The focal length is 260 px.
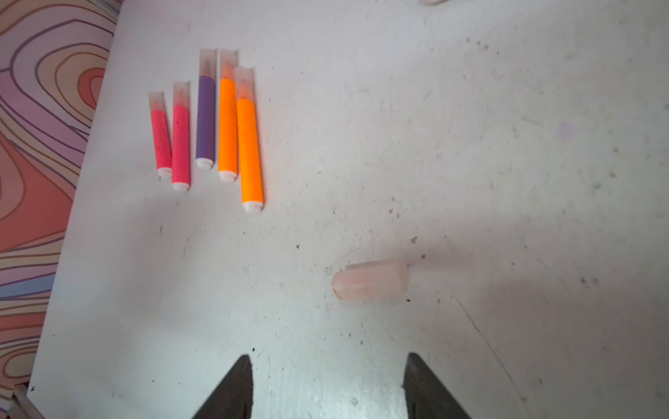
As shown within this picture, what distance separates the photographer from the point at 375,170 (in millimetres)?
164

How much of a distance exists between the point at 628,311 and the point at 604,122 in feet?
0.232

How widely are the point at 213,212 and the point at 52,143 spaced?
50.7cm

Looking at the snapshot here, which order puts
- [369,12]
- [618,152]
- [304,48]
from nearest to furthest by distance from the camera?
1. [618,152]
2. [369,12]
3. [304,48]

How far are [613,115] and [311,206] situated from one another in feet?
0.497

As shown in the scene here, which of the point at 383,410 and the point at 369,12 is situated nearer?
the point at 383,410

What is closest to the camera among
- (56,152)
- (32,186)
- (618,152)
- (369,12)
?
(618,152)

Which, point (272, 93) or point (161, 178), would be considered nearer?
point (272, 93)

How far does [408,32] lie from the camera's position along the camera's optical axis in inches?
6.84

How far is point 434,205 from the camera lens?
0.142 metres

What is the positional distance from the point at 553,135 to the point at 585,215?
0.036 meters

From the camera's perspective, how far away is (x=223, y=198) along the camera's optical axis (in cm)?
23.4

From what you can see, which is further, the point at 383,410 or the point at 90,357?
the point at 90,357

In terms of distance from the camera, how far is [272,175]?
209 mm

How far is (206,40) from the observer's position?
1.035 feet

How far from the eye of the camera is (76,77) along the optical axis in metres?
0.521

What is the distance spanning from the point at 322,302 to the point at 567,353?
114mm

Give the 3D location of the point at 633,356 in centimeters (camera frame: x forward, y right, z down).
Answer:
(9.7, 10.6, 4.9)

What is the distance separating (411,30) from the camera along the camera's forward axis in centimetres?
17.3

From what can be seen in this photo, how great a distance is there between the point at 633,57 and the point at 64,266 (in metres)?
0.654

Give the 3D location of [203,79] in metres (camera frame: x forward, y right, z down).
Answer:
(0.274, -0.139, -0.127)

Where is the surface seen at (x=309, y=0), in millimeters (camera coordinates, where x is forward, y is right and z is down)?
(232, -22, -169)

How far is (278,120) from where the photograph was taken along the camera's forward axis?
220mm
